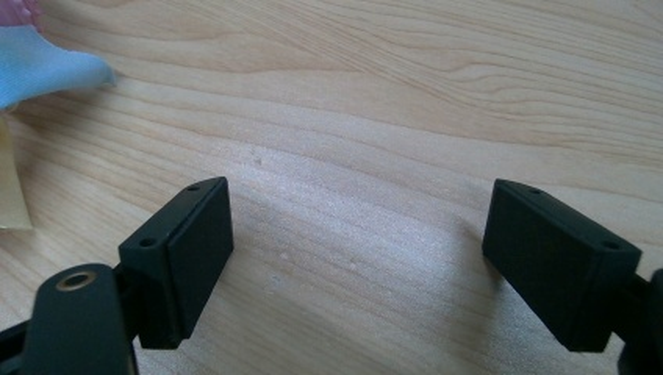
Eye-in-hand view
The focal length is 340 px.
**Would you say pixel (x=401, y=239) sits under 200 mm away from the camera?**
Yep.

**How long would a straight line from pixel (x=651, y=257) to pixel (x=136, y=28) be?**
204 mm.

**How far back from the lens is pixel (x=246, y=22)?**
148 mm.

